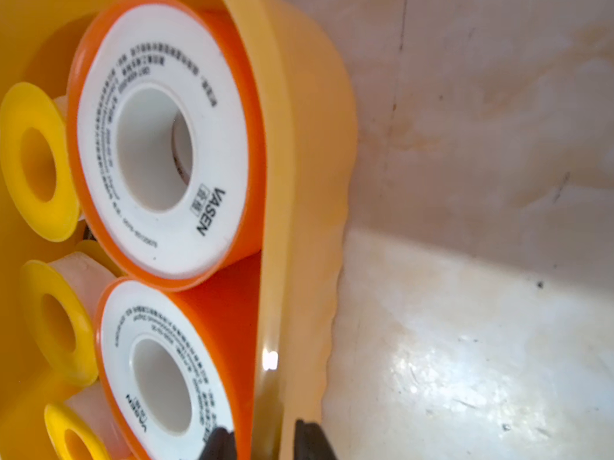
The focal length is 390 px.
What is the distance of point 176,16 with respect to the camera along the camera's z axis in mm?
93

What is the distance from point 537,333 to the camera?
11.9 centimetres

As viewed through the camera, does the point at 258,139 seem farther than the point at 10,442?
No

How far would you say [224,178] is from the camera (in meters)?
0.10

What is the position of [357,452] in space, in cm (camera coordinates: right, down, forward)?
(1.9, 8.2, 15.9)

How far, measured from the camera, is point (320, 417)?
15.4 centimetres

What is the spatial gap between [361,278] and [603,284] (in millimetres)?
65

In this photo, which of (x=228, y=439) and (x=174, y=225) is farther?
(x=174, y=225)

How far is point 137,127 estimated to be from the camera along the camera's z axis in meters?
0.11

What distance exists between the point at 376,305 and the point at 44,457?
197mm

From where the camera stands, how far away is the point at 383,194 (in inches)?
5.12

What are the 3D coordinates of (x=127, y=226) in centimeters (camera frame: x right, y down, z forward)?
(-5.6, -0.1, 11.7)

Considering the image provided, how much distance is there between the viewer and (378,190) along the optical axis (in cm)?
13.0

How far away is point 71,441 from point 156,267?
5.47 inches

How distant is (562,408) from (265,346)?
0.307 feet

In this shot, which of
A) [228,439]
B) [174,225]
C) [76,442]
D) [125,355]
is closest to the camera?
[228,439]

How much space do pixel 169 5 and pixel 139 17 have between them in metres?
0.01

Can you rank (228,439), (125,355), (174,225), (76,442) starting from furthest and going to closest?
(76,442)
(125,355)
(174,225)
(228,439)

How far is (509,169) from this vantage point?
0.11 m

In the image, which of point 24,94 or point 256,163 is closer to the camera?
point 256,163

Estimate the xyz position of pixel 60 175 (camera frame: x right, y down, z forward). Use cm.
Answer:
(-9.5, -2.0, 14.2)

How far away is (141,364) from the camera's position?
0.13m

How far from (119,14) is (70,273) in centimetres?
10.5
